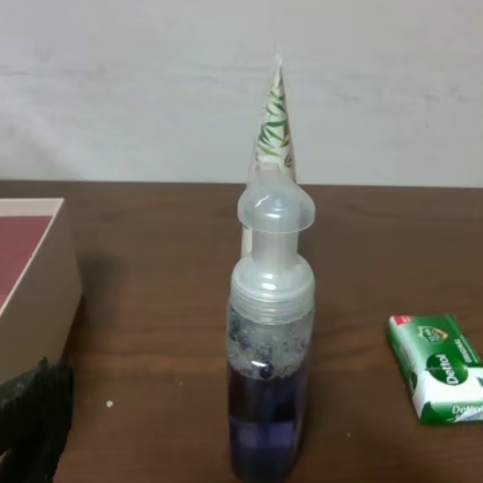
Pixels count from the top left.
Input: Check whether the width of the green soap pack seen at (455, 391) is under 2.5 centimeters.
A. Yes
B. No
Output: B
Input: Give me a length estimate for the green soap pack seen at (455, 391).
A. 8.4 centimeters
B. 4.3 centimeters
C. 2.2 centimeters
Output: A
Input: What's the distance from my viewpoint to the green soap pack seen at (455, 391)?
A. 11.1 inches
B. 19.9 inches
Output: A
